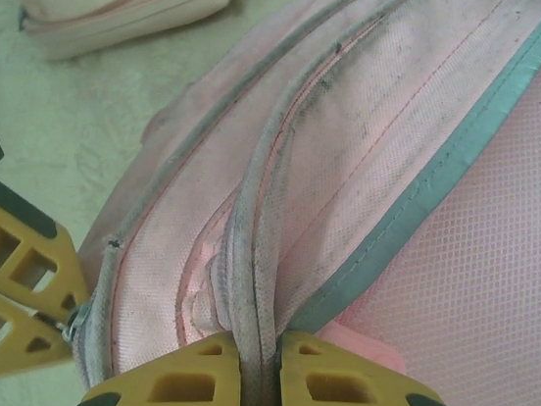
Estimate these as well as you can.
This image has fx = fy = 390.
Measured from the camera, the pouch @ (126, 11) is 31.7 centimetres away.
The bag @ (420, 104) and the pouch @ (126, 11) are 28.7 centimetres apart.
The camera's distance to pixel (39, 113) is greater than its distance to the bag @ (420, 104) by 22.8 centimetres.
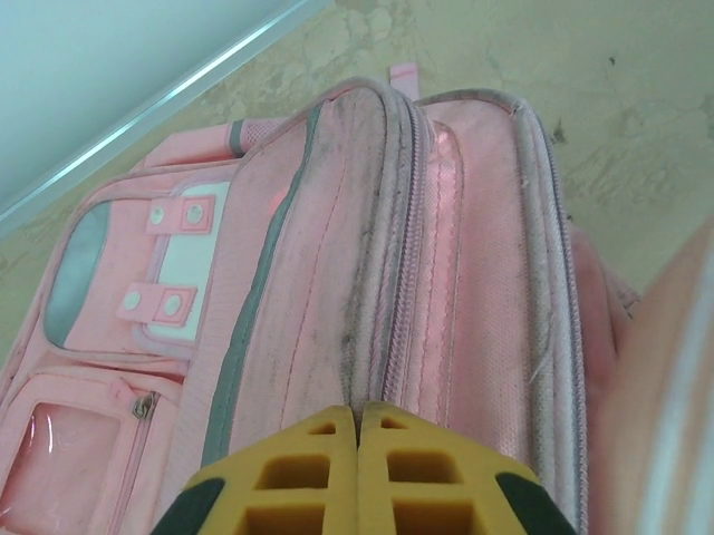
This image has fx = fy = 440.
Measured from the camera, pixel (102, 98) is 48.3 centimetres away.
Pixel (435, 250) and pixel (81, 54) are 47.5 centimetres apart.
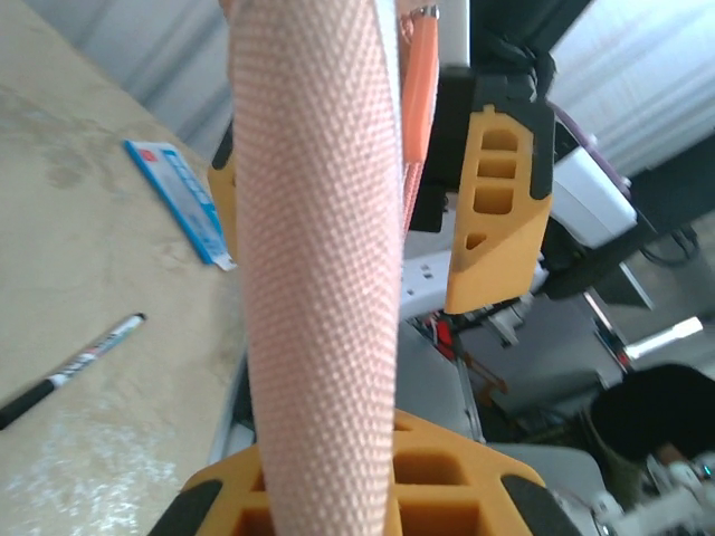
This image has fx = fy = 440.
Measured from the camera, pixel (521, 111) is 14.3 centimetres away.
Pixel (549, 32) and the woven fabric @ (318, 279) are 24.0 centimetres apart.
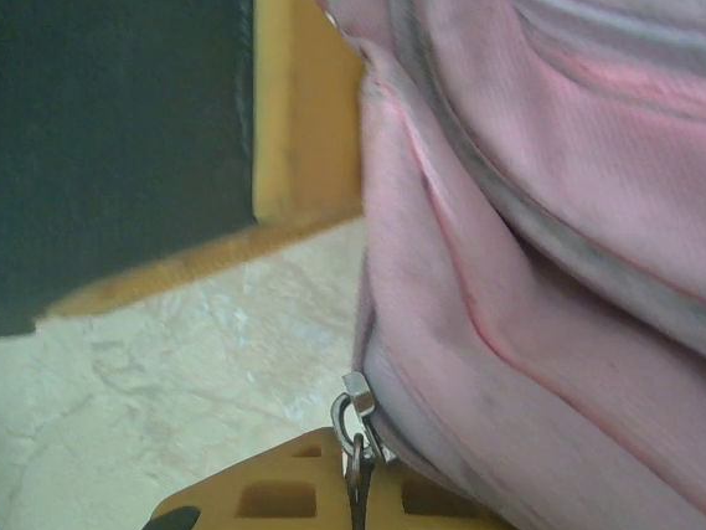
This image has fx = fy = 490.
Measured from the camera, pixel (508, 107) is 7.8 centimetres away.
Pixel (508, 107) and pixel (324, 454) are 6.3 centimetres apart.
